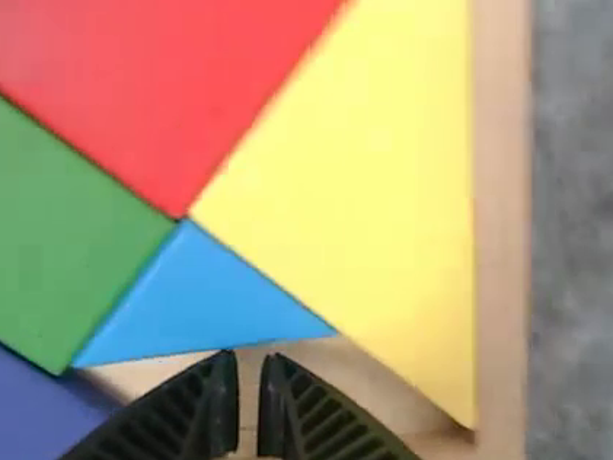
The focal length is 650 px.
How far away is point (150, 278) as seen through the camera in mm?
118

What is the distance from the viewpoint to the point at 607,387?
140 millimetres

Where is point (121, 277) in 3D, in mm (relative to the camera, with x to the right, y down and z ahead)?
(-33, 8, 115)

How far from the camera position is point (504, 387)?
5.10 inches

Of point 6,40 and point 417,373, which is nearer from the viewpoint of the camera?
point 6,40

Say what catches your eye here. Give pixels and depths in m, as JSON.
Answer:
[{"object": "green square", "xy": [29, 230], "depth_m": 0.110}, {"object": "yellow triangle", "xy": [392, 210], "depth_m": 0.121}, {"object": "light blue triangle", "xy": [191, 300], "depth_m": 0.121}, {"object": "red triangle", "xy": [131, 21], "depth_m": 0.105}]

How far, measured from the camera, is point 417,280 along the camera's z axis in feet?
0.408

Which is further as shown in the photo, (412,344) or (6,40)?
(412,344)

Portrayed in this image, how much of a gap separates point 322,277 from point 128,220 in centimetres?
3.7

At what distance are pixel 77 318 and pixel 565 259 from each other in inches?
3.69

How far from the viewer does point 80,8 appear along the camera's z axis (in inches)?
4.06

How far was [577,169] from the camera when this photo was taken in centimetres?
12.7

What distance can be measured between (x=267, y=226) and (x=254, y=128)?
0.017 metres

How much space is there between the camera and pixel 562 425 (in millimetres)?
140

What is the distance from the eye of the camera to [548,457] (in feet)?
0.465

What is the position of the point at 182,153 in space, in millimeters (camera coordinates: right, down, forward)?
(-21, -13, 110)

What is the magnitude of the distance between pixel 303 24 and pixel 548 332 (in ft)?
0.256
